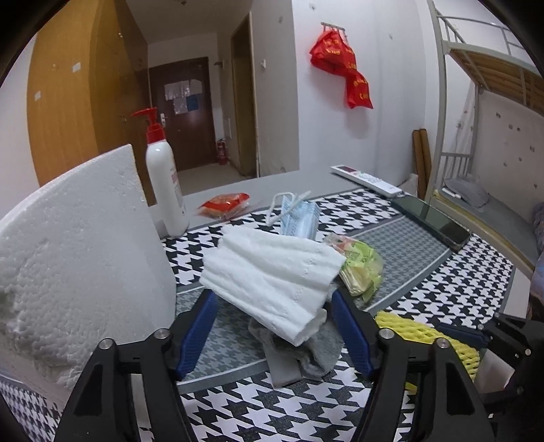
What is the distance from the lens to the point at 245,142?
2.538m

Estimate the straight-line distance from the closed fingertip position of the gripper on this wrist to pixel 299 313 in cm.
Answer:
2.9

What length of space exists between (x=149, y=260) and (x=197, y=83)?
3816mm

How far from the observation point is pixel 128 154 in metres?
0.131

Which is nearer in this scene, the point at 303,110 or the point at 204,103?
the point at 303,110

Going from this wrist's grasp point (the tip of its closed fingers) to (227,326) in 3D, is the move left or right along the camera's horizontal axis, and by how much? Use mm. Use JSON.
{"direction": "left", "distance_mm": 42}

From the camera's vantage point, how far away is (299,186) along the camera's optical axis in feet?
1.436

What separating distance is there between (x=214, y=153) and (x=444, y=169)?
349.4 cm

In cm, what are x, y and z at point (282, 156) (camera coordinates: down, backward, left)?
(-62.1, -153.9, -6.9)

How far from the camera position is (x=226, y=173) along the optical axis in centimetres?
300.6

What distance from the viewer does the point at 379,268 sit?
191mm

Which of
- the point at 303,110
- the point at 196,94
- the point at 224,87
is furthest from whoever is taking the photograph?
the point at 196,94

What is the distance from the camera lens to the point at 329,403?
113 millimetres

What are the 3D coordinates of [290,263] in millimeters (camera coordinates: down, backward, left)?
(16, -126, -10)

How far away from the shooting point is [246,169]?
275.3 centimetres

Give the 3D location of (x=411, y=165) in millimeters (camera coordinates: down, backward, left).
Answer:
(-767, -1800, -1474)

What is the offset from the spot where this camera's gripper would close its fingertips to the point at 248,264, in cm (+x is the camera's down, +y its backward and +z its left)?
(-1.5, -2.0, 1.8)

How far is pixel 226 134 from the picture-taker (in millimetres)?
3131

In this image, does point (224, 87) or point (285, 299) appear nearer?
point (285, 299)

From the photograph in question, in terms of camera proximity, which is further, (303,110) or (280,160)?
(280,160)

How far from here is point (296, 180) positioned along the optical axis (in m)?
0.468

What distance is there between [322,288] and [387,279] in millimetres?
146

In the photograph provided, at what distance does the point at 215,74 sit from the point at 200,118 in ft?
2.822

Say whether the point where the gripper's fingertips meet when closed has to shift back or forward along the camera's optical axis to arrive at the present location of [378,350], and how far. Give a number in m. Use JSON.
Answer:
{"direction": "back", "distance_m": 0.066}

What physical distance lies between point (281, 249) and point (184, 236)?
0.220m

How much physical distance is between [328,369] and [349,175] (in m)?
0.426

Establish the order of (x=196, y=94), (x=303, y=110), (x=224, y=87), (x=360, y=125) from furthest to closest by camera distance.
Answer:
1. (x=196, y=94)
2. (x=224, y=87)
3. (x=360, y=125)
4. (x=303, y=110)
